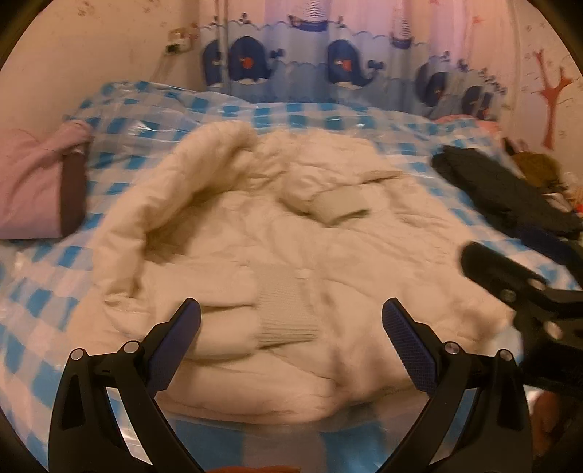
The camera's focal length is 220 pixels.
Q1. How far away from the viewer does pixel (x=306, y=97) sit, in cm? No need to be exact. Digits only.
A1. 84

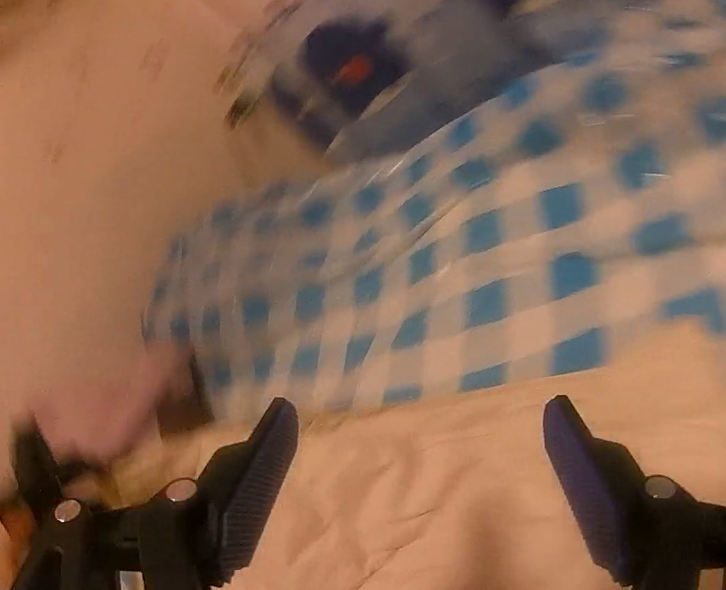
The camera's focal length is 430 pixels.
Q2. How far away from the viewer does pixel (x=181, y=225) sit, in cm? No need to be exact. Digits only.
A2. 119

